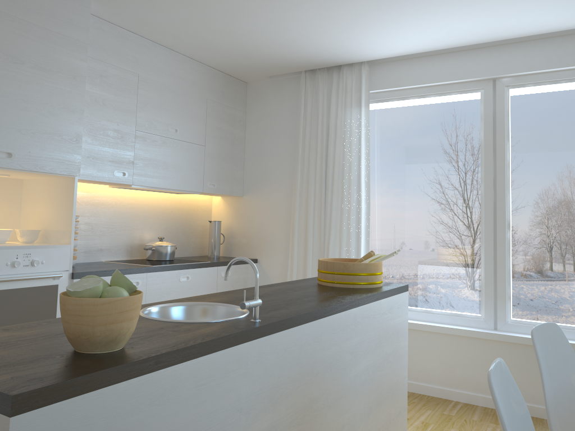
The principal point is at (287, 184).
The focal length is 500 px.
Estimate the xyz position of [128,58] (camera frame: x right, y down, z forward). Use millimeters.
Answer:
(-1189, -946, 3725)

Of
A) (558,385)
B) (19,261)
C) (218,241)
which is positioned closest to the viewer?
(558,385)

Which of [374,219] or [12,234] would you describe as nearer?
[12,234]

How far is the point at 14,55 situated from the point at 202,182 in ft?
6.39

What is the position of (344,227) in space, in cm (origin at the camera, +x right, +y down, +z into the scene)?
(48, 36, 422)

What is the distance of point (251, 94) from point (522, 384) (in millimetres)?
3407

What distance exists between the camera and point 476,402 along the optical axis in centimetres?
366

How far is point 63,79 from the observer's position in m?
3.03

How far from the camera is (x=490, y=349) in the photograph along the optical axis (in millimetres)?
3652

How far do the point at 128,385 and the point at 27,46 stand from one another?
2376 mm

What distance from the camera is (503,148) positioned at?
3.78 meters

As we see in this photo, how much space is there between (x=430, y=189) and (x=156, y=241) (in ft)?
7.94

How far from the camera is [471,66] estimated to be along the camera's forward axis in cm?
389

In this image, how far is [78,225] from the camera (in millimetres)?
3776

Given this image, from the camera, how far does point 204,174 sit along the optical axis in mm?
4433

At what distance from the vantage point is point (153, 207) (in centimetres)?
443

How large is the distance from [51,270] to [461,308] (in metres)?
2.94

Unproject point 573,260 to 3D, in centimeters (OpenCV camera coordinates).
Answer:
(202, 54, 351)

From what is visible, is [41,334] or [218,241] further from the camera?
[218,241]

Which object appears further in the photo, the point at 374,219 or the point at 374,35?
the point at 374,219

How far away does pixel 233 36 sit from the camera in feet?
12.4

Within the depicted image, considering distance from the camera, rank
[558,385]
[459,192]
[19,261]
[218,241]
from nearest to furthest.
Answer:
[558,385] → [19,261] → [459,192] → [218,241]

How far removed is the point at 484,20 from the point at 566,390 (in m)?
2.37
